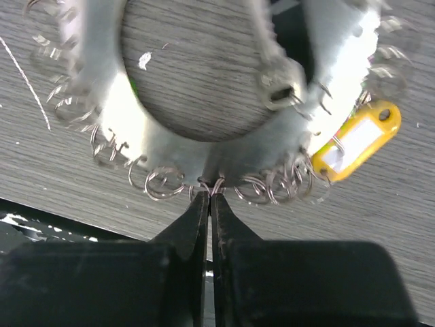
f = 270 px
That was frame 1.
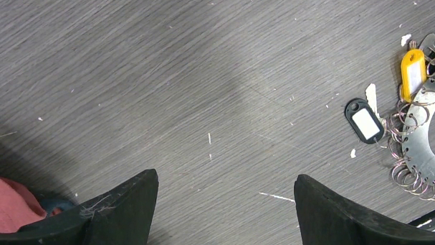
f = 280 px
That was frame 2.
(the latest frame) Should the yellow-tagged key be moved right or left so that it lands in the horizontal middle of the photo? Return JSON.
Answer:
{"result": "left"}
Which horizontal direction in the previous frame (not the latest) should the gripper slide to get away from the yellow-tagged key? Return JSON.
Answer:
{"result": "left"}
